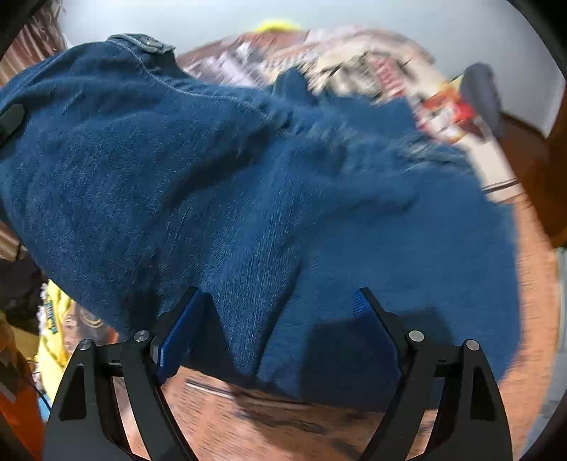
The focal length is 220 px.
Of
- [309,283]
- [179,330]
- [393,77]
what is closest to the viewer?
[179,330]

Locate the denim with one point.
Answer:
(283, 184)

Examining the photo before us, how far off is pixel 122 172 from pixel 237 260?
75 millimetres

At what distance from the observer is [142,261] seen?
90 millimetres

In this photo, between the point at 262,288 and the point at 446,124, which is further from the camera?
the point at 446,124

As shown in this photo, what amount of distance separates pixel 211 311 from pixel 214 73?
1.695 feet

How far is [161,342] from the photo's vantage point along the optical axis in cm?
6.0

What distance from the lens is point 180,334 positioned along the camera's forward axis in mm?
72

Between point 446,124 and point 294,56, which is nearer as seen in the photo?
point 446,124

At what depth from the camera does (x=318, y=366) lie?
9.7 cm

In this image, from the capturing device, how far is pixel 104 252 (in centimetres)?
7.7

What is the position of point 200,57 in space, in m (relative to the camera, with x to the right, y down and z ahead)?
(-0.200, -0.468, 0.405)

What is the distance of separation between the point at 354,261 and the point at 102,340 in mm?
364

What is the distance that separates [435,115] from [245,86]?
37.5 cm

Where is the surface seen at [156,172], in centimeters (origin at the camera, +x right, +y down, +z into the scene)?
(-6.0, -3.2, 9.5)

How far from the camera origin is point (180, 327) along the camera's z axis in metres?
0.073

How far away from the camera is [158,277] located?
0.096m

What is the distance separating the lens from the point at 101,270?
7.5 centimetres
